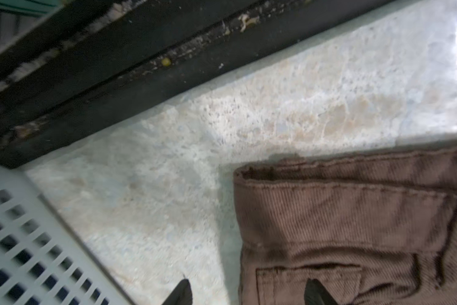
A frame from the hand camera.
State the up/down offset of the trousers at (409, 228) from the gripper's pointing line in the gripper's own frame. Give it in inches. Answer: Offset is 0.8 inches up.
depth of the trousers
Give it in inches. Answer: Its depth is about 3.9 inches.
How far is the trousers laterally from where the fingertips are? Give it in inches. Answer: That's 3.1 inches right.
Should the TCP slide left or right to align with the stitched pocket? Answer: Going by the photo, right.
